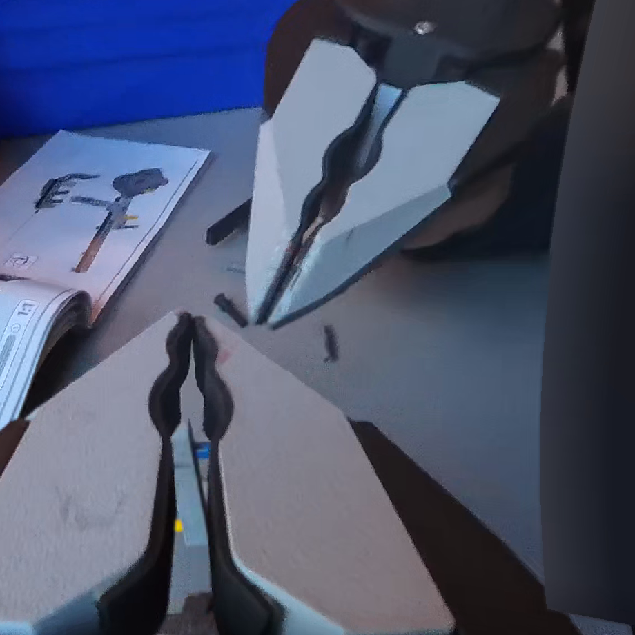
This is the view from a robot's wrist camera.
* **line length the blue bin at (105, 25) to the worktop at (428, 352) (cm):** 32
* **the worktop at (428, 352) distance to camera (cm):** 31
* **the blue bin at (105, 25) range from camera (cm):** 39
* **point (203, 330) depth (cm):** 12
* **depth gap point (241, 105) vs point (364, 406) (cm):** 21
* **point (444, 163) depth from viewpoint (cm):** 18
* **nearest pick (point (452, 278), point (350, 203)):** point (350, 203)
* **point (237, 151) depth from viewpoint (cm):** 43
